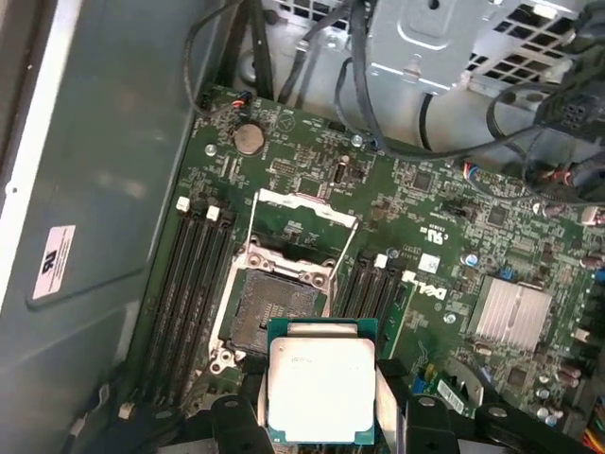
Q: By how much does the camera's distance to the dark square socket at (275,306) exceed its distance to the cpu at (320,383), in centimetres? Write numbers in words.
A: Twelve centimetres
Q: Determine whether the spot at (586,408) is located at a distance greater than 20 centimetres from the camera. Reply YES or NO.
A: YES
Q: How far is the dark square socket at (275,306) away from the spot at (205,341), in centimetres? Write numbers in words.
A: Six centimetres
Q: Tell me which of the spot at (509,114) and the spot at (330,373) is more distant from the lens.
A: The spot at (509,114)
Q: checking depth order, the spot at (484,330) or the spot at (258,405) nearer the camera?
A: The spot at (258,405)
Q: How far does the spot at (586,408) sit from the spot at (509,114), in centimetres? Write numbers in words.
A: Twenty-two centimetres
